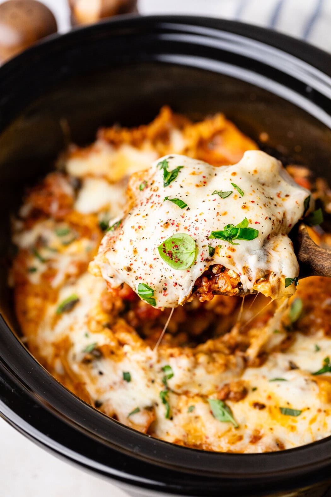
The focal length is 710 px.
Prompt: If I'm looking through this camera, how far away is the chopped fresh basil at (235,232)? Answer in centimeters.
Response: 36.8 cm.

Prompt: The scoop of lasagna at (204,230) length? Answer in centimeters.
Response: 11.8 cm.

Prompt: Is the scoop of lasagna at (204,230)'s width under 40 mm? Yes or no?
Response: No.

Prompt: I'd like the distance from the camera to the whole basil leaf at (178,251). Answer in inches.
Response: 14.6 in.

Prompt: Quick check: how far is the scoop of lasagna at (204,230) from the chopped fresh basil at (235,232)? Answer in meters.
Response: 0.016 m.

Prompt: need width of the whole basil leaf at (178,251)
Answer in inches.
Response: 0.8 in.

